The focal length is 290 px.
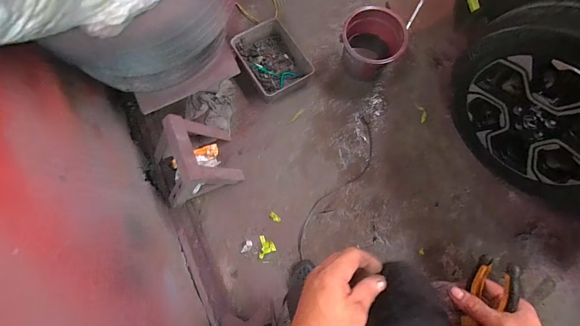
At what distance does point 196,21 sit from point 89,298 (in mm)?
766

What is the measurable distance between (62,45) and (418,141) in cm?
139.0

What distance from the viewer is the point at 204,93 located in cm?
142.0

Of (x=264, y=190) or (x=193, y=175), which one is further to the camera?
(x=264, y=190)

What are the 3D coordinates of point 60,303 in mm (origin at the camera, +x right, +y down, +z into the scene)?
(-445, 273, 559)

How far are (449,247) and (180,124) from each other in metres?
1.260

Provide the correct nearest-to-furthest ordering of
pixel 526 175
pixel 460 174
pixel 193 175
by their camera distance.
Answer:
pixel 193 175, pixel 526 175, pixel 460 174

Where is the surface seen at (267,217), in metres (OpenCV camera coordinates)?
(-0.101, 0.250, 1.311)

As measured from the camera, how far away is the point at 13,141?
695 millimetres

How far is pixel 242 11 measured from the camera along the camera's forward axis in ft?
4.845

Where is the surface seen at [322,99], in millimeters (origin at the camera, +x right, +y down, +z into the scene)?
(163, -316, 1431)

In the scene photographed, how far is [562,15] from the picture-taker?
78.2cm

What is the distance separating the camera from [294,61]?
57.46 inches

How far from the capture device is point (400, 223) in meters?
1.314

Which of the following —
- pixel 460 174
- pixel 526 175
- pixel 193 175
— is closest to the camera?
pixel 193 175

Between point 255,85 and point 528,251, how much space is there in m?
1.450

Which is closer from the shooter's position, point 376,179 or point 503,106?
point 503,106

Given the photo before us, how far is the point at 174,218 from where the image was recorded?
1.278 metres

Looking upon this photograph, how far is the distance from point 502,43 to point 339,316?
1.095 metres

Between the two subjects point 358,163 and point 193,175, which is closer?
point 193,175

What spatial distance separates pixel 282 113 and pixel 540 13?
990mm

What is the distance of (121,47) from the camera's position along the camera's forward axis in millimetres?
811

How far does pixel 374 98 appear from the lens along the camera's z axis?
142.4 centimetres
